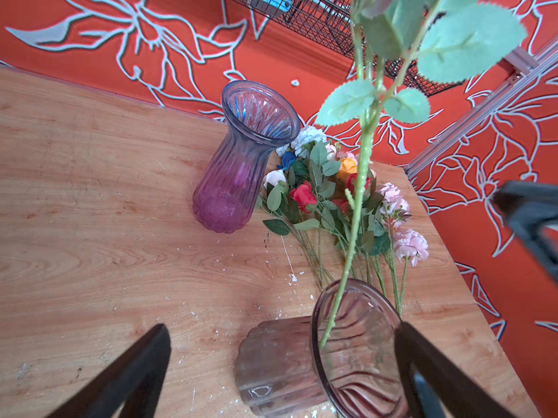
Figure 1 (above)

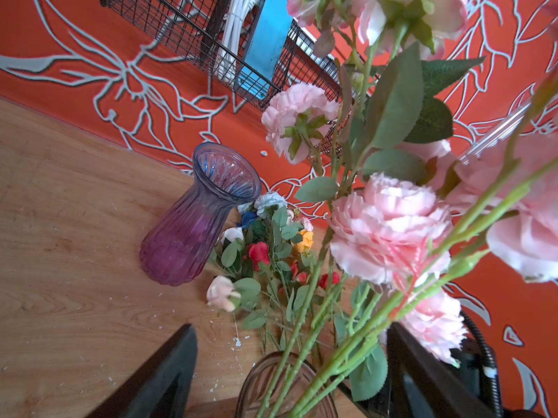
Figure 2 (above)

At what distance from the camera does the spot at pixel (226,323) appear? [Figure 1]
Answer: approx. 35.0 cm
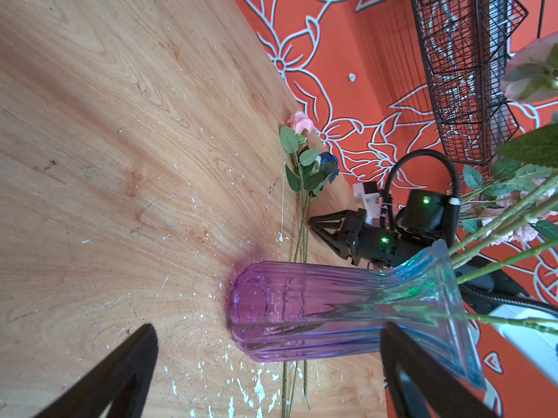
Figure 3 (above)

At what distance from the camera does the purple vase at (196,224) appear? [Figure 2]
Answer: approx. 33.6 cm
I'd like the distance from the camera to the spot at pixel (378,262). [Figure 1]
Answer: approx. 54.9 cm
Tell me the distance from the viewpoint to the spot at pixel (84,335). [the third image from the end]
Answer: approx. 28.0 cm
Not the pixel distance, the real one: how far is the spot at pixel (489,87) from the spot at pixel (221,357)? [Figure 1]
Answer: approx. 90.7 cm
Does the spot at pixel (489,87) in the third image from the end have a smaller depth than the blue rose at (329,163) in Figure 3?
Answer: no
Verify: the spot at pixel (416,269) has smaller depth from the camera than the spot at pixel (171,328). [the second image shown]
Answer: yes
